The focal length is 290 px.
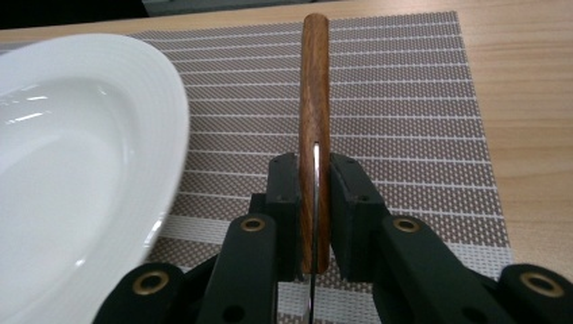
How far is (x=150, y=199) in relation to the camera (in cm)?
10.9

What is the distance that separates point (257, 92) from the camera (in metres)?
0.17

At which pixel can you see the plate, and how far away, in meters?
(68,168), 0.161 meters

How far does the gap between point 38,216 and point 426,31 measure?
0.767ft

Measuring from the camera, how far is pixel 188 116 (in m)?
0.12

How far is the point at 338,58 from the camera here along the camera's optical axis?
17.4 centimetres

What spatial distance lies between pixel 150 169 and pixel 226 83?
3.26 inches

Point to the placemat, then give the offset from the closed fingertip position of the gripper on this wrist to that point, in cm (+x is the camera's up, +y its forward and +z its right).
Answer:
(406, 101), offset (3.7, 3.6, 5.2)

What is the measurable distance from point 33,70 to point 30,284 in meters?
0.13

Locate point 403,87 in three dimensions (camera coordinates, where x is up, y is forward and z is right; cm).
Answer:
(3.9, 15.3, 6.1)

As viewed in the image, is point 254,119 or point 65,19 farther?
point 65,19

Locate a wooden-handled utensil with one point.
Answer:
[314,101]

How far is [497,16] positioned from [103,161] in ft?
0.78

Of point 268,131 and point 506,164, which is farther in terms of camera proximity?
point 268,131

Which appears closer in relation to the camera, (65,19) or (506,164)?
(506,164)

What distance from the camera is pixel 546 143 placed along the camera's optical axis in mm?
123

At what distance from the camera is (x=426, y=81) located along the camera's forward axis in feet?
0.50

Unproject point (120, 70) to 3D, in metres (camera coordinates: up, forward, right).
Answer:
(0.050, 0.161, -0.091)

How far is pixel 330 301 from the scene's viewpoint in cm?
10.7

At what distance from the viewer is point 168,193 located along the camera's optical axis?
0.345 ft
